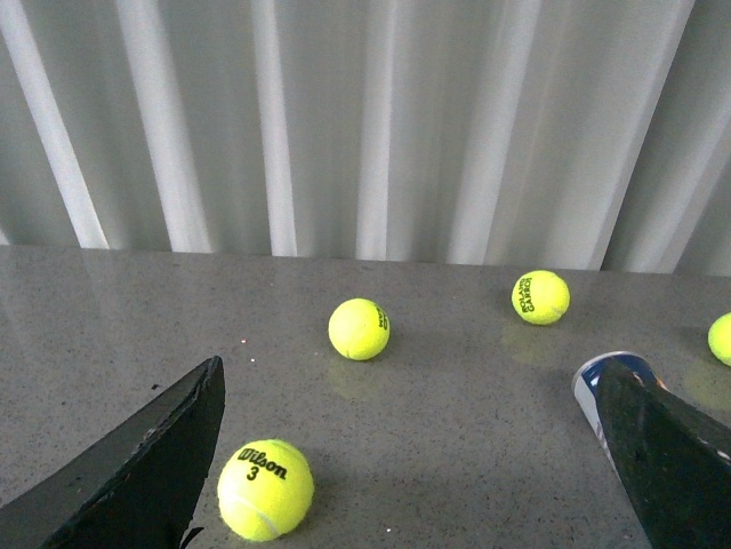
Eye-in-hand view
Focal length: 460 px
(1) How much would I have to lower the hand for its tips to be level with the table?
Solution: The drop is 27.3 cm.
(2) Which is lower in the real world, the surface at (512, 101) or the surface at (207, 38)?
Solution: It's the surface at (512, 101).
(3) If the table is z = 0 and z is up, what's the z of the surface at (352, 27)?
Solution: Its height is 32.0 cm.
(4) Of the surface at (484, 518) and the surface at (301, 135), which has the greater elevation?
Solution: The surface at (301, 135) is higher.
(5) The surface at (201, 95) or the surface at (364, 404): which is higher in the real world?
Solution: It's the surface at (201, 95).
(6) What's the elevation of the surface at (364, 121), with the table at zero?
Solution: It's 21.0 cm up.
